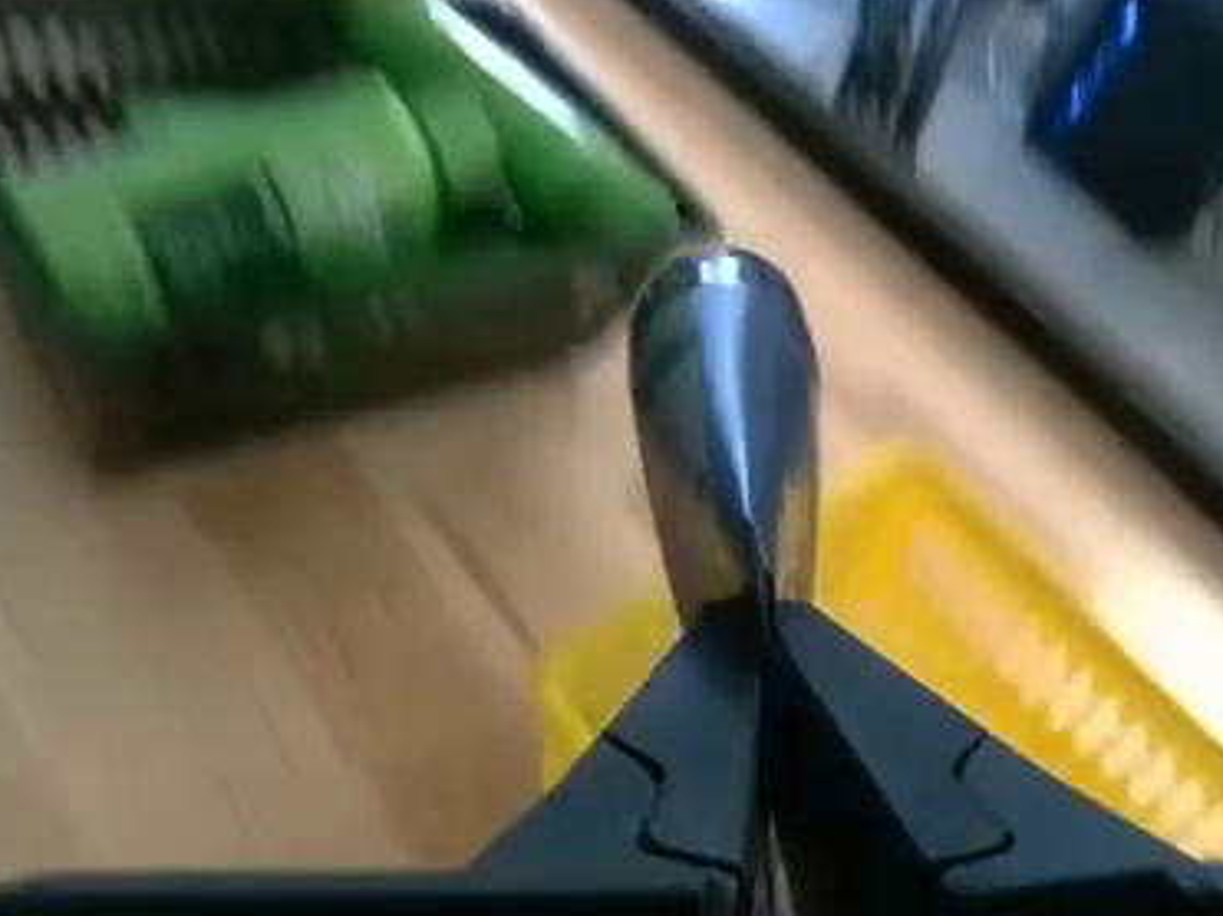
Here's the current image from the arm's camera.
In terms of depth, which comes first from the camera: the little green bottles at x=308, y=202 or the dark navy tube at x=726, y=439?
The dark navy tube is in front.
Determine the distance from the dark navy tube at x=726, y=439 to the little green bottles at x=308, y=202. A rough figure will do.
Around 13 centimeters.
